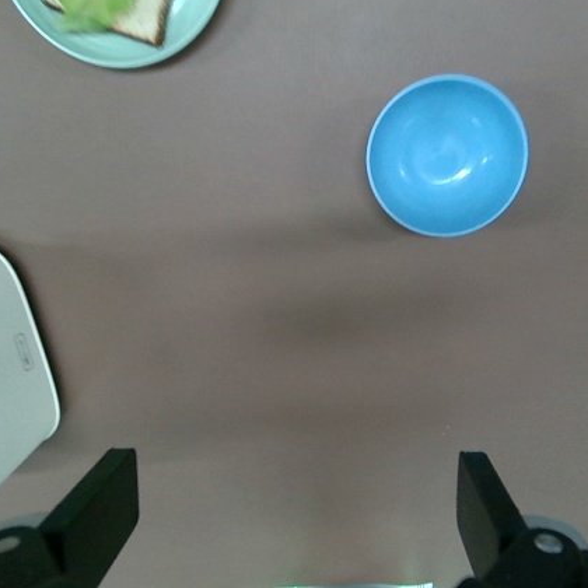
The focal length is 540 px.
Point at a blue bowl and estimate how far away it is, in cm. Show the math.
Position in the image: (447, 143)
Edges: (389, 214), (506, 97)
Size in the image = √((506 - 389)² + (214 - 97)²) = 165 px
True size ≈ 13.7 cm
Depth = focal length · true size / size in the image = 540 · 13.7 / 165 = 44.8 cm
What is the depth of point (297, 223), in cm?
52.5
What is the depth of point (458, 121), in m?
0.480
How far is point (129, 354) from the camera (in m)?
0.568
